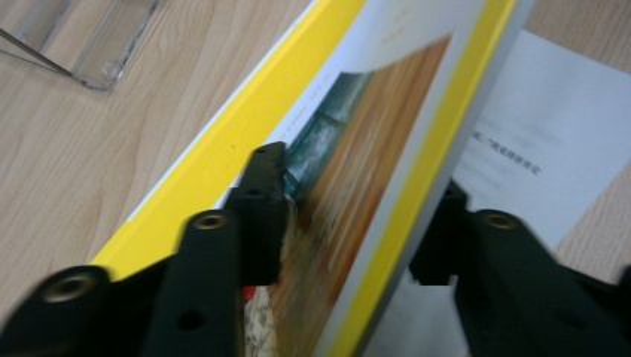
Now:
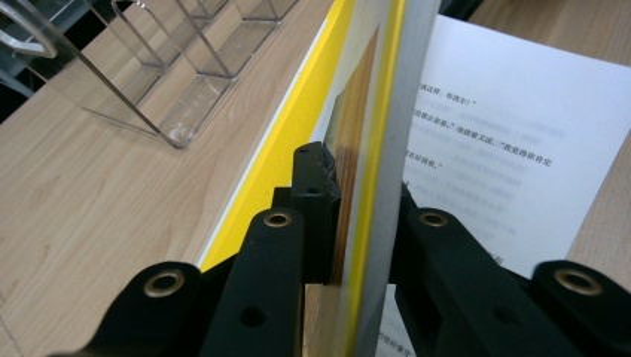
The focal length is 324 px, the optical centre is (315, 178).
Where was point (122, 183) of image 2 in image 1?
[42, 138]
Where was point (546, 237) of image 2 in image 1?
[553, 196]
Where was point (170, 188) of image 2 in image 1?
[97, 142]
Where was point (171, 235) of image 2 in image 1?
[102, 201]
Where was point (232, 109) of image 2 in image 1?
[165, 35]
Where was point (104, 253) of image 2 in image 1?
[30, 224]
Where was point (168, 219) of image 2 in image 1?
[98, 181]
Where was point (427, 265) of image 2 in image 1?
on the gripper
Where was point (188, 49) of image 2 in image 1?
out of view
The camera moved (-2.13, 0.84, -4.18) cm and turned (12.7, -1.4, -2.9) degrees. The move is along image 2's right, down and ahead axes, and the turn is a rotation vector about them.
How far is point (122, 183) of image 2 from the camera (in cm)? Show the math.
In image 1: (42, 138)
Lens distortion: small
Without the rotation = (42, 138) rotated by (-12.7, 1.4, 2.9) degrees = (58, 197)
Shift in x = 58 − 122 = -64 px
Pixels from centre = 58 − 315 = -257 px
Depth = (focal length × move right − pixels from centre × move ahead) / shift = (324 × (-2.13) − (-257) × (-4.18)) / (-64) = (-690.12 − 1074.26) / (-64) = -1764.38 / (-64) = 27.6 cm
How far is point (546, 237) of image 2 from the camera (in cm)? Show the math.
In image 1: (553, 196)
Lens distortion: small
Without the rotation = (553, 196) rotated by (-12.7, 1.4, 2.9) degrees = (573, 284)
Shift in y = 284 − 237 = 47 px
Pixels from centre = 284 − 178 = 106 px
Depth = (focal length × move down − pixels from centre × move ahead) / shift = (324 × 0.84 − 106 × (-4.18)) / 47 = (272.16 − (-443.08)) / 47 = 715.24 / 47 = 15.2 cm
